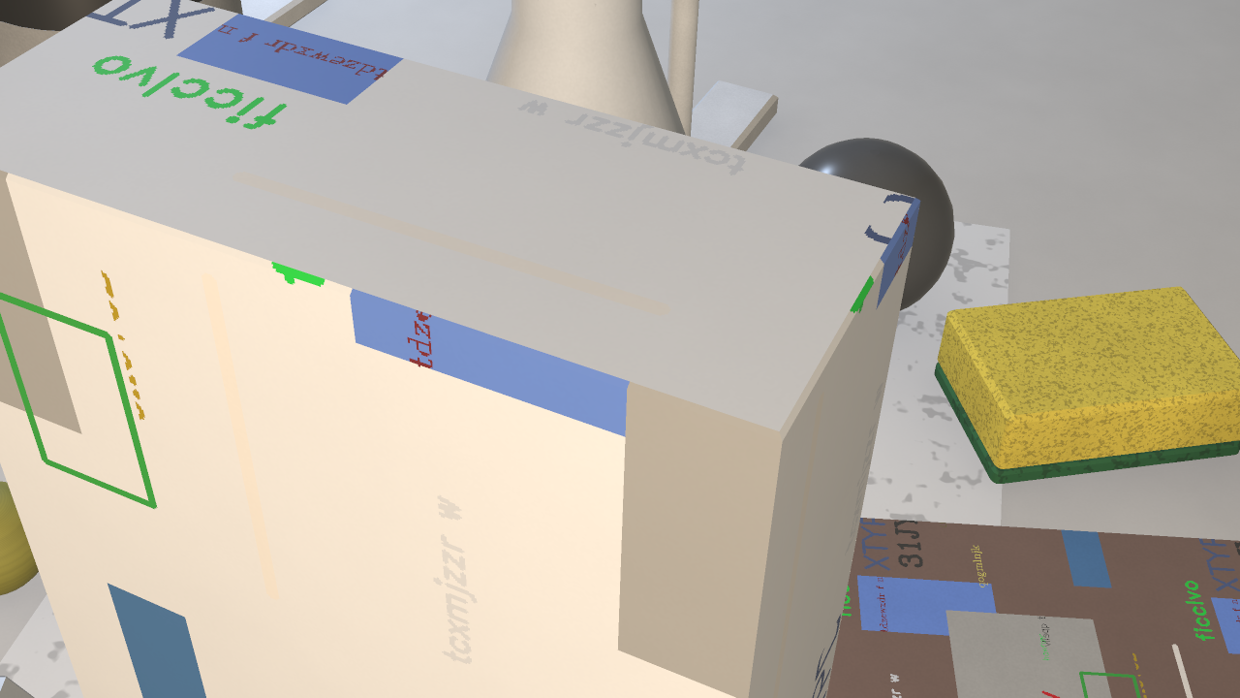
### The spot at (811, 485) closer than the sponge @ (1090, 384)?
Yep.

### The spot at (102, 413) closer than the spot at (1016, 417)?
Yep.

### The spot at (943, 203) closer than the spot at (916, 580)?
Nope.

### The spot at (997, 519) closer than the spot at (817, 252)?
Nope.

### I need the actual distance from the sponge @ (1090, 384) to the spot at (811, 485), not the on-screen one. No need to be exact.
29 centimetres.

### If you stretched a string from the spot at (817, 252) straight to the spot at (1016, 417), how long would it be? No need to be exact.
26 centimetres.

